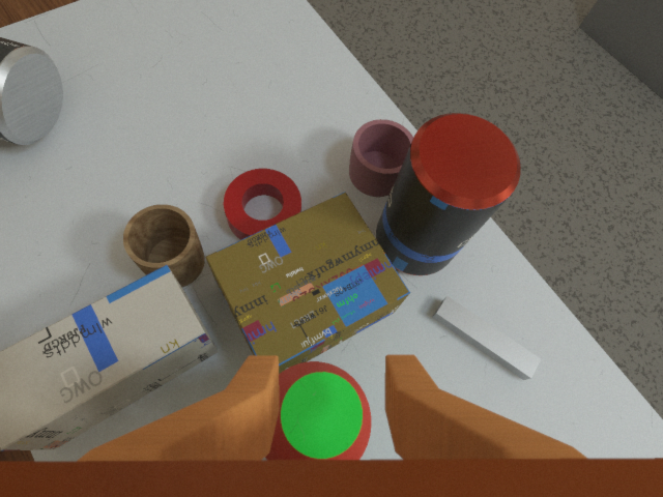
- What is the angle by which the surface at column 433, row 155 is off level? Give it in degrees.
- 0°
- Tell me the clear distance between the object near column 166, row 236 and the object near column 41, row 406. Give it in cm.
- 0.5 cm
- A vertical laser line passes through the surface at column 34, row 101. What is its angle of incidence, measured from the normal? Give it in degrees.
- 90°
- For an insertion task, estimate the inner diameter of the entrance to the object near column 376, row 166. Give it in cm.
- 4.2 cm
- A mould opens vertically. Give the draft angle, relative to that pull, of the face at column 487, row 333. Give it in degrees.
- 90°
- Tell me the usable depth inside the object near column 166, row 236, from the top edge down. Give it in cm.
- 4.6 cm
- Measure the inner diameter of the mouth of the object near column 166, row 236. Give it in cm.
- 4.0 cm
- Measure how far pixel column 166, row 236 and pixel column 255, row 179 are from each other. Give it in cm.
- 8.1 cm
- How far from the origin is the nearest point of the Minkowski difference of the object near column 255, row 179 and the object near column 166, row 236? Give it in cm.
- 2.6 cm
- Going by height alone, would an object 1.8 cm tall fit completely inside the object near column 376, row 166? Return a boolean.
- True
